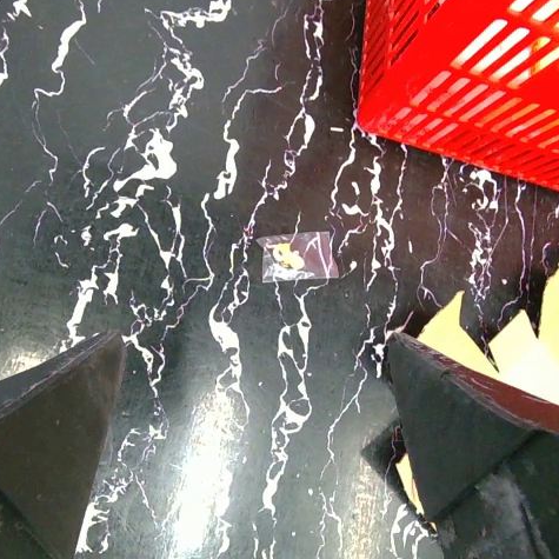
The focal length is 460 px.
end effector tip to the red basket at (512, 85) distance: 269 millimeters
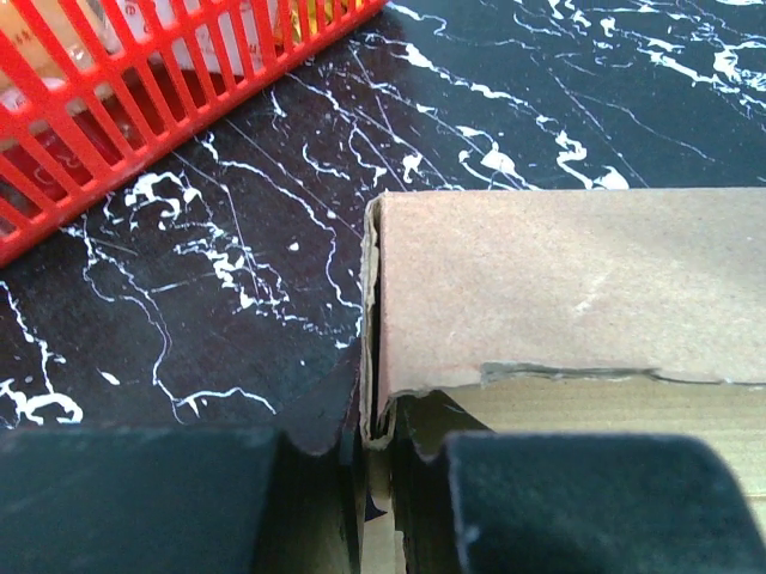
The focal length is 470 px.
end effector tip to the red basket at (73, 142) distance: 184 millimeters
